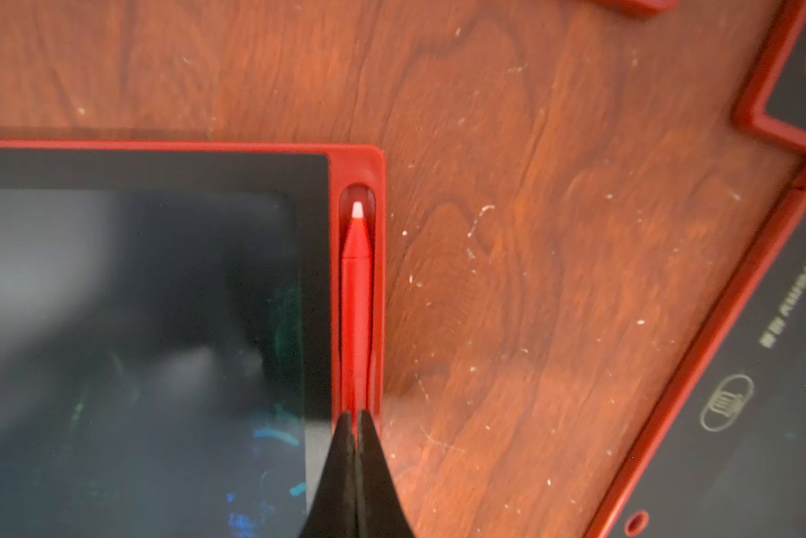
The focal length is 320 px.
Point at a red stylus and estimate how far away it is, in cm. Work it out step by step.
Position in the image: (358, 251)
Endpoints: (355, 202), (355, 434)
Size in pixels = 434 - 202 = 232 px
Physical size ~ 6.3 cm
Depth = focal length * physical size / size in pixels = 320 * 6.3 / 232 = 8.7 cm
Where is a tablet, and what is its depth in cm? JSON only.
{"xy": [130, 273], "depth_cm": 8.7}
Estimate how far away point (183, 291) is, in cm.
8.8
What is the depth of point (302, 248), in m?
0.09
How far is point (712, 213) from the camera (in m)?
0.09
